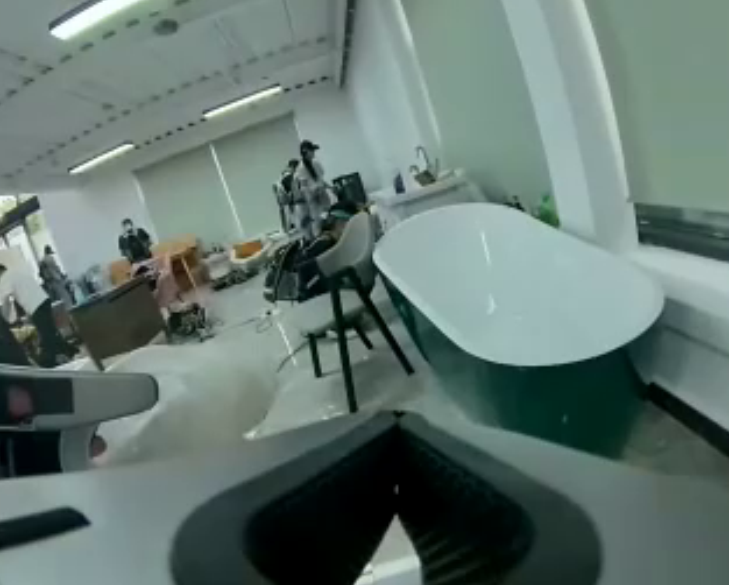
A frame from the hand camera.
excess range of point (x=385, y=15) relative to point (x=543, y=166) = 2.8 feet
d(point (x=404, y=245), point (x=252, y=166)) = 12.2 feet
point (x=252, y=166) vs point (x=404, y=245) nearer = point (x=404, y=245)
